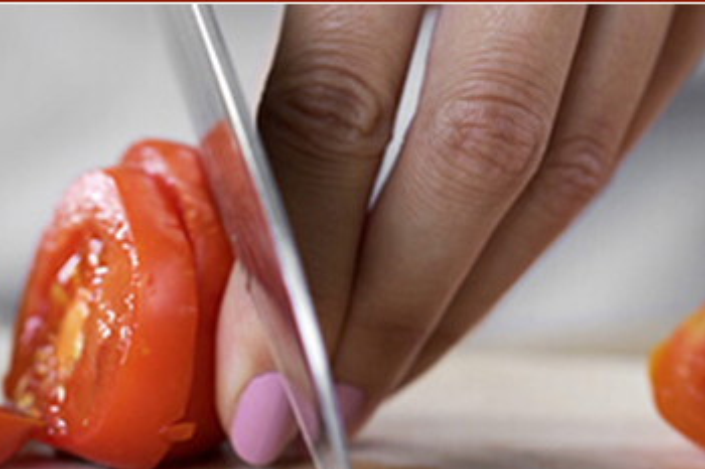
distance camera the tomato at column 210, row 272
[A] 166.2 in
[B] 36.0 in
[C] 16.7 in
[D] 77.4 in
[C]
